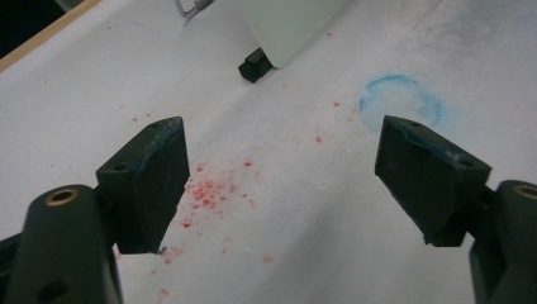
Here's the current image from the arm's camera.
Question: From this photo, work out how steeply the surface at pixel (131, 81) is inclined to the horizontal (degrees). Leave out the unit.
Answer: 0

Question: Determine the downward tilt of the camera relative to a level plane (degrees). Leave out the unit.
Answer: 56

